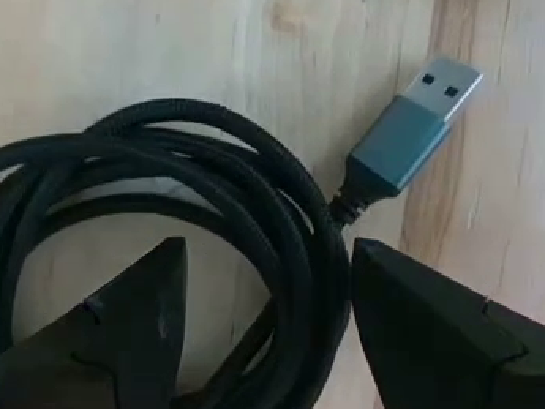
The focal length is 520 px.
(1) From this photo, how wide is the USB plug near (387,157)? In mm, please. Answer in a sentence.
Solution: A grasp on the USB plug near (387,157) requires a jaw opening of about 13 mm.
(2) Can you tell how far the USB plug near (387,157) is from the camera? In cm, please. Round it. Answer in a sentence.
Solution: The z-distance from the camera to the USB plug near (387,157) is 11 cm.
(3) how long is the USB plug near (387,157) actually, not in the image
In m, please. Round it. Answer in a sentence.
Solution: End to end, the USB plug near (387,157) spans about 0.04 m.
